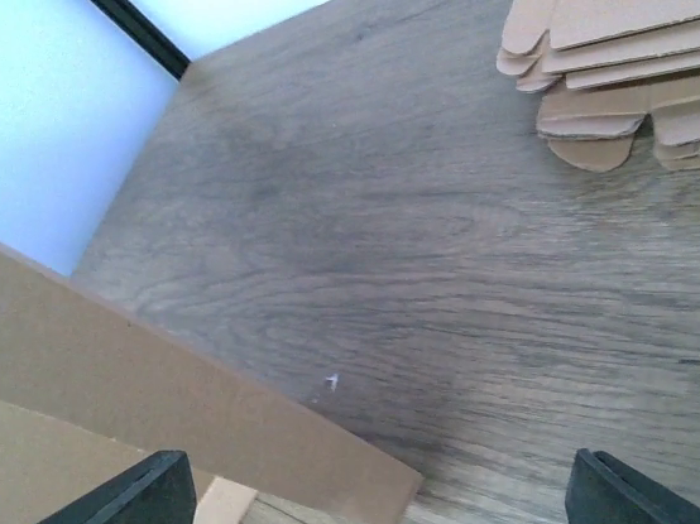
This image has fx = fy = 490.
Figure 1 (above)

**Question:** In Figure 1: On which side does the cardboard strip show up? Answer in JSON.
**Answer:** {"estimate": "left"}

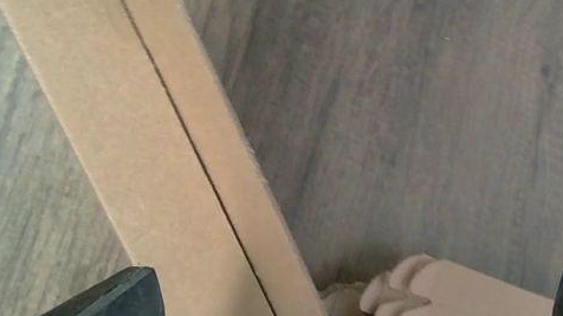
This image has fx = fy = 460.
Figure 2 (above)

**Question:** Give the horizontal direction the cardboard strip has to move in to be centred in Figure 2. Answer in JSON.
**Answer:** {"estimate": "right"}

